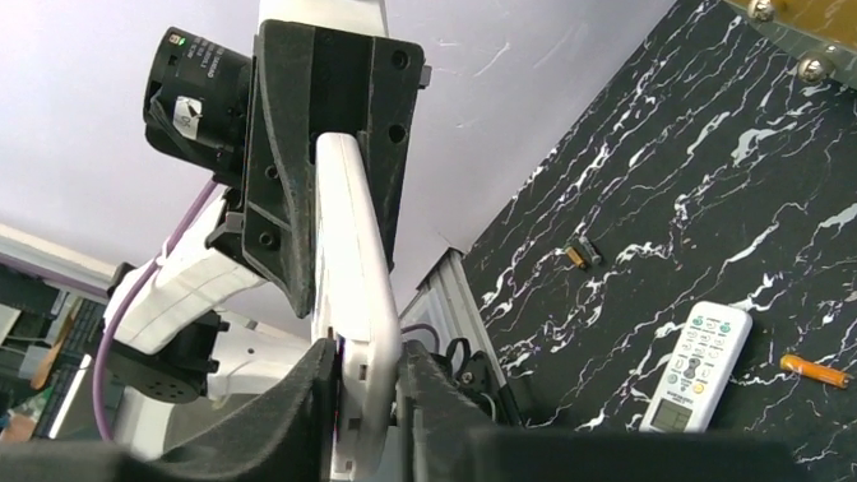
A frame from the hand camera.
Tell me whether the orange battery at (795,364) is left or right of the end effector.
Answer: right
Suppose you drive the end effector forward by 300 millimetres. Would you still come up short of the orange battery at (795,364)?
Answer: no
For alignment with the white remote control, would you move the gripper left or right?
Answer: right
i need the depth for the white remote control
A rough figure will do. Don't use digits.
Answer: four hundred fifty-two millimetres
